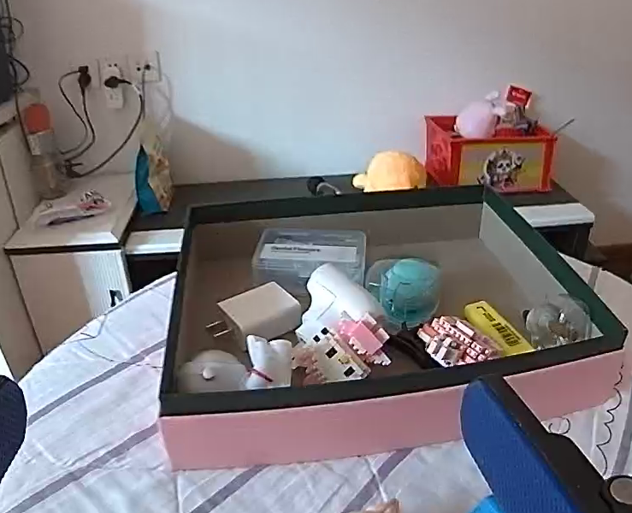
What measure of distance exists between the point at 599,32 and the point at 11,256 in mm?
1799

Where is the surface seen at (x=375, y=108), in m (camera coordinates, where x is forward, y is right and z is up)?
(1.431, 0.174, 0.411)

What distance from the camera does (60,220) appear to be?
117.1 cm

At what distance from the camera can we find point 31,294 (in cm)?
116.2

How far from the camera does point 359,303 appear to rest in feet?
1.094

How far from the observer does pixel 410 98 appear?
1.427 meters

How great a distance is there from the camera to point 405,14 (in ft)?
4.310

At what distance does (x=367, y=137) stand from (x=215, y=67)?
0.467 meters

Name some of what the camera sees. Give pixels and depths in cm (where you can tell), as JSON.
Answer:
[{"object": "pink block toy", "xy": [342, 344], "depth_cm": 30.9}, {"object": "clear glass jar", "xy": [558, 323]}, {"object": "pink-sided box", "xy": [389, 434], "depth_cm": 28.3}]

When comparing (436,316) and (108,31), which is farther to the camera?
(108,31)

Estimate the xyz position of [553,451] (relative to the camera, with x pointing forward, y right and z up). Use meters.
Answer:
(0.083, 0.043, -0.035)

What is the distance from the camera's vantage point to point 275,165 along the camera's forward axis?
1476mm

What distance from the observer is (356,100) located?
141.3cm

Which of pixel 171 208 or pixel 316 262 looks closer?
pixel 316 262

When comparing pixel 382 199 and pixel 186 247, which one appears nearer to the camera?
pixel 186 247

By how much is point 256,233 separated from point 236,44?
3.311 ft

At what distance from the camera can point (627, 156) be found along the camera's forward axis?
1593mm

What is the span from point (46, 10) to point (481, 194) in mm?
1272
